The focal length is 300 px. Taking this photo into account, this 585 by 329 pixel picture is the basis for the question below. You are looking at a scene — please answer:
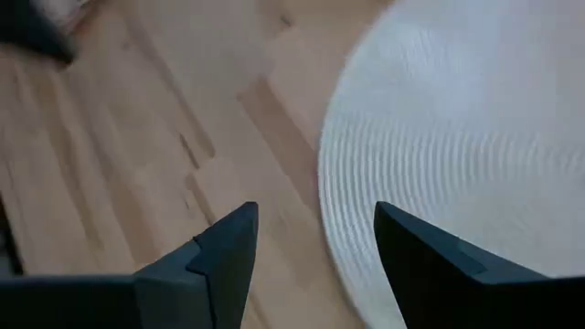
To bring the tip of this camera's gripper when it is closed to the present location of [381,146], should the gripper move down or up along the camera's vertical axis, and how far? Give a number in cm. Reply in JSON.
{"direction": "up", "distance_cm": 3.3}

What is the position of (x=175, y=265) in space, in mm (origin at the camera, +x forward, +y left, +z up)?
(61, 24, -21)

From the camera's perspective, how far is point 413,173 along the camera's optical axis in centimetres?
22.0

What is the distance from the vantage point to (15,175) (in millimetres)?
364

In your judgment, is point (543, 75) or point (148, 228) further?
point (148, 228)

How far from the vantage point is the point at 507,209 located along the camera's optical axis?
19.9 centimetres

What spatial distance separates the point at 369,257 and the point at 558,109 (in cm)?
16.3

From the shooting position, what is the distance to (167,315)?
0.137ft

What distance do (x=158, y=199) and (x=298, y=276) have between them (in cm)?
15.6

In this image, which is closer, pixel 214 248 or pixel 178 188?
pixel 214 248

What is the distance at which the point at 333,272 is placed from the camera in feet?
0.75

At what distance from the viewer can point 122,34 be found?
0.34 metres

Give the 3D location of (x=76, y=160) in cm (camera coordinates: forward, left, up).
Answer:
(33.4, 24.5, 0.5)

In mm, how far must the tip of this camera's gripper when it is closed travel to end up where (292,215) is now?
139

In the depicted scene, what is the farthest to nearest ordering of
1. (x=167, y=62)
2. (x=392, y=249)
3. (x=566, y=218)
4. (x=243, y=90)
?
1. (x=167, y=62)
2. (x=243, y=90)
3. (x=566, y=218)
4. (x=392, y=249)

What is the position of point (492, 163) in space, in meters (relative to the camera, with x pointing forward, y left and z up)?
(0.205, -0.140, 0.001)

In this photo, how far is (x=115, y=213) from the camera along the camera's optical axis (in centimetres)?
30.6

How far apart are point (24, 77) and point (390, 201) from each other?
475 millimetres

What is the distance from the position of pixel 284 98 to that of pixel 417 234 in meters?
0.20

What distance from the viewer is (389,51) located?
23.7 cm

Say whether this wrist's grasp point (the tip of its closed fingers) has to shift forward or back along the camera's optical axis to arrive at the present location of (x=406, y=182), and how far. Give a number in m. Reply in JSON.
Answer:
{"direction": "forward", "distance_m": 0.111}

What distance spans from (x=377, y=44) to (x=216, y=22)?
6.41 inches

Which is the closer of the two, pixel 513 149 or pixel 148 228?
pixel 513 149

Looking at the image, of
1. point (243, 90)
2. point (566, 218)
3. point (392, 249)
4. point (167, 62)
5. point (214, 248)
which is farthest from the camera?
point (167, 62)

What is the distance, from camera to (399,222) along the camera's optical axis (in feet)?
0.28

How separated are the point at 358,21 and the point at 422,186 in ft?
0.48

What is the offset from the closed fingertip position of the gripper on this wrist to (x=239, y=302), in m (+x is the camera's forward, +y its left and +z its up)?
(-0.027, 0.025, -0.020)
